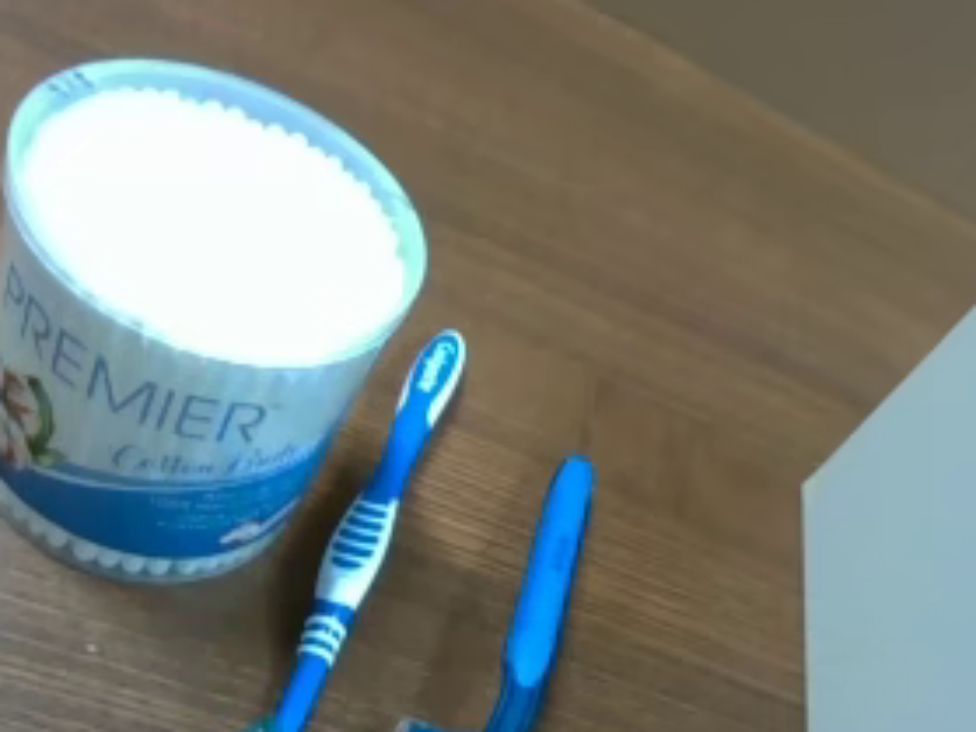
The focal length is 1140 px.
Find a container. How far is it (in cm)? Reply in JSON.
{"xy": [152, 443], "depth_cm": 21.7}
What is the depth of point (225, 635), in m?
0.254
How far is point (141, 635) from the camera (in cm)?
24.4
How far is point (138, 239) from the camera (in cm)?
20.7
